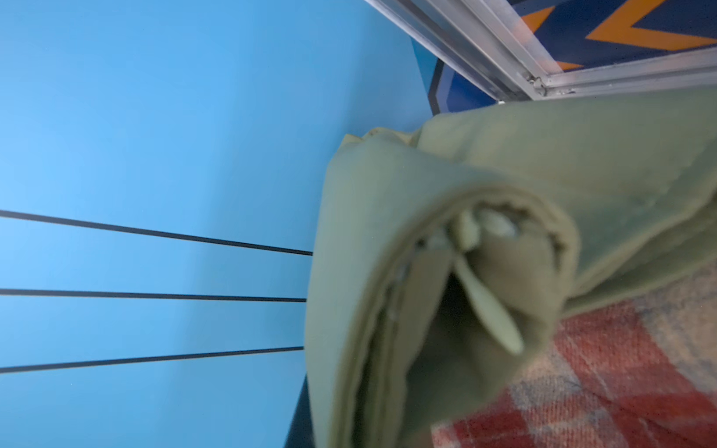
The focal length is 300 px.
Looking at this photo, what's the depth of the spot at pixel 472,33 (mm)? Around 242 millimetres
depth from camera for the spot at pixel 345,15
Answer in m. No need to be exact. Around 0.20 metres
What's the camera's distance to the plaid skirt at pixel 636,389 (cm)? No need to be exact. Around 15 centimetres
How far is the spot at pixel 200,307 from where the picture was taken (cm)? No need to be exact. Around 19 centimetres
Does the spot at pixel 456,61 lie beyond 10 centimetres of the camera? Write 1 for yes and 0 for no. 1
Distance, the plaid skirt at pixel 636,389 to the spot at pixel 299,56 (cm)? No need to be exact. Around 25 centimetres
